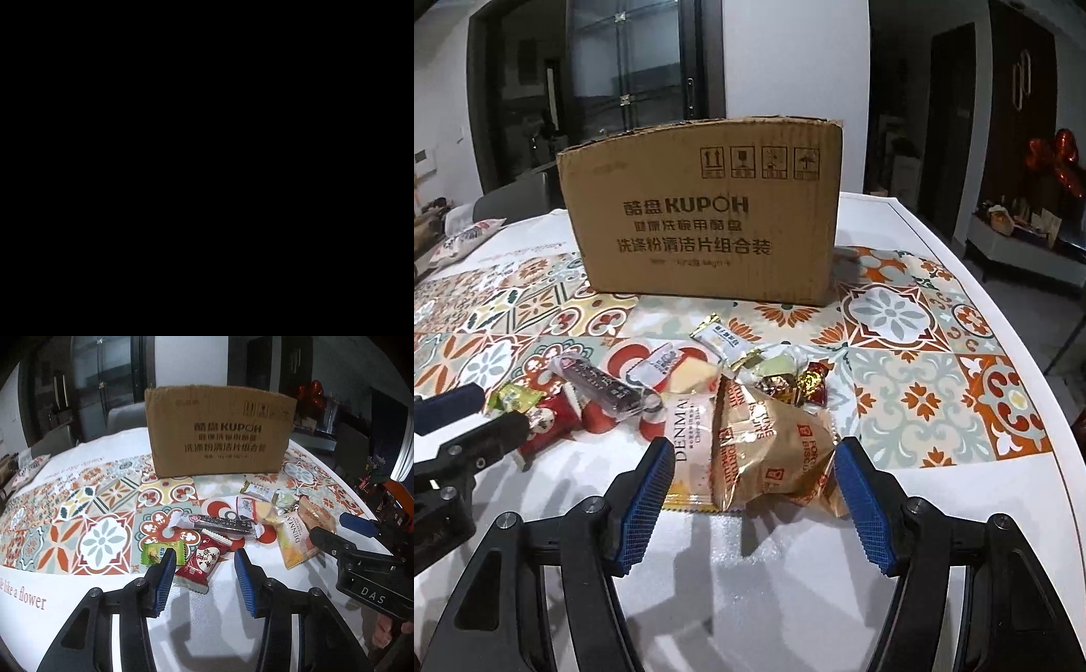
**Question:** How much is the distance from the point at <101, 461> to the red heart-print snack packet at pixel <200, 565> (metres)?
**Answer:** Roughly 0.377 meters

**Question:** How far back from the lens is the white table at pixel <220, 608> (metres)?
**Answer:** Roughly 0.125 meters

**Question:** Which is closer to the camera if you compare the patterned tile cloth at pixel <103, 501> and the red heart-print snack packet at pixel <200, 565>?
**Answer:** The red heart-print snack packet

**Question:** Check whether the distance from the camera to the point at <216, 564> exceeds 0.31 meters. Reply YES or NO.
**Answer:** NO

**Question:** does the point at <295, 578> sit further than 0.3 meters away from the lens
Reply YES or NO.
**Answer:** NO

